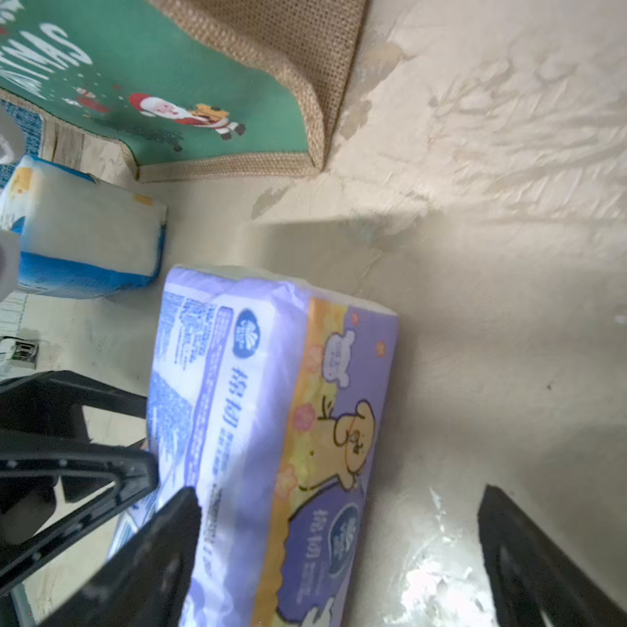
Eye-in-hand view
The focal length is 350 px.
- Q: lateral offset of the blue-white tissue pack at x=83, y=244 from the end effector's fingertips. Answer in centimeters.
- I'd say 17.8 cm left.
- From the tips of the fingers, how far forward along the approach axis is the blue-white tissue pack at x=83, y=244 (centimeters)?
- Close to 17.2 cm.
